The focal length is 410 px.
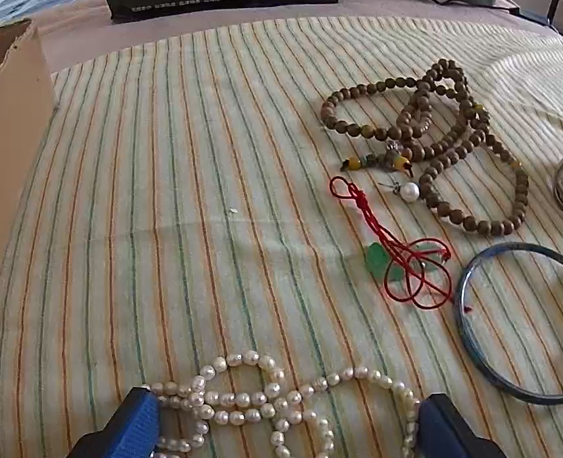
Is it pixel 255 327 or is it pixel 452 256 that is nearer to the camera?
pixel 255 327

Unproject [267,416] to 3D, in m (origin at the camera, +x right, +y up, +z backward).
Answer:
(-0.004, -0.053, -0.108)

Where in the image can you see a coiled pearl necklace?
(283, 422)

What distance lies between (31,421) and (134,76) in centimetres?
21.9

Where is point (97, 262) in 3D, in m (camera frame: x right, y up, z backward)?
(-0.070, -0.011, -0.143)

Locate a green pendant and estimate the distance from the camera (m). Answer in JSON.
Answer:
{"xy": [408, 264], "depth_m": 0.139}

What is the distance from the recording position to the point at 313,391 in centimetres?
11.3

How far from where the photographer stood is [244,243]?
149mm

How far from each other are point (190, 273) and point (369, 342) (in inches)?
2.58

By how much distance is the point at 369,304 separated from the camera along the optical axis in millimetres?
133

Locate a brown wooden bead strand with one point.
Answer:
[441,145]

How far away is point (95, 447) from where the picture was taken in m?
0.074

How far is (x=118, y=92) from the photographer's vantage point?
0.763 feet

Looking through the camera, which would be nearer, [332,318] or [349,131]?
[332,318]

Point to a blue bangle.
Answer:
[533,323]

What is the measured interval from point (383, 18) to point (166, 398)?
348 millimetres

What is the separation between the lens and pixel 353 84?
23.7cm

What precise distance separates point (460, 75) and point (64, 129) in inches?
9.19

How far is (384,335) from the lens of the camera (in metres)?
0.126

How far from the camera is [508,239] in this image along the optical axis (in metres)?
0.156

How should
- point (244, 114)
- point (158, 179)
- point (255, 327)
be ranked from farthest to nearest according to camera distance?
point (244, 114) → point (158, 179) → point (255, 327)
